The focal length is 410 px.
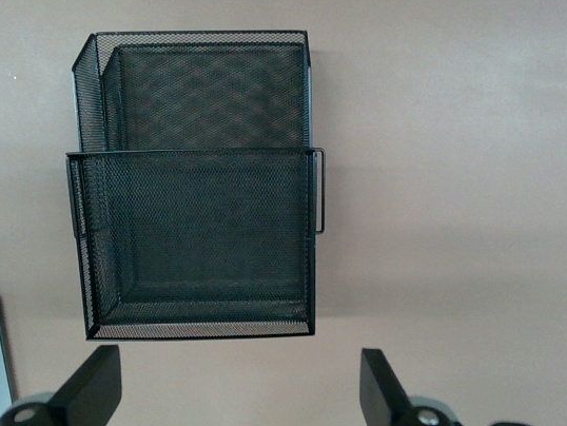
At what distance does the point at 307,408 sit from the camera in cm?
62.2

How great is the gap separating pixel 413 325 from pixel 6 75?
65.8cm

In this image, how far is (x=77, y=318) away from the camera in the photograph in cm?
58.1

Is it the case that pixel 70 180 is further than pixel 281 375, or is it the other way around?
pixel 281 375

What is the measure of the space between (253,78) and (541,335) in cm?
56.1

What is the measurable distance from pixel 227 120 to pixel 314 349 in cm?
35.2

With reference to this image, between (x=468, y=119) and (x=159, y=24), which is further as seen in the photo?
(x=468, y=119)

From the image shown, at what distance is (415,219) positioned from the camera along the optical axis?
57.6 centimetres

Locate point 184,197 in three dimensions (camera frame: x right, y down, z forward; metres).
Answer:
(-0.132, -0.021, 0.545)

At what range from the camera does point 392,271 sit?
0.588 metres

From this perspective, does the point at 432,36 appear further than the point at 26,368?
No

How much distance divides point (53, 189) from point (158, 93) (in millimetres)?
197

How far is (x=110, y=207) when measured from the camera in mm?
482

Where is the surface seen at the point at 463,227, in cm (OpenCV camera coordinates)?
(25.3, 2.0, 58.1)

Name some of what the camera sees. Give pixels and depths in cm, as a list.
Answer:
- basket [196,182]: 54.0 cm

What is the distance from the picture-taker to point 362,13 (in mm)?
525

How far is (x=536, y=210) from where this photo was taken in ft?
1.906

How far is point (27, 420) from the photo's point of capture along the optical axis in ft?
0.331
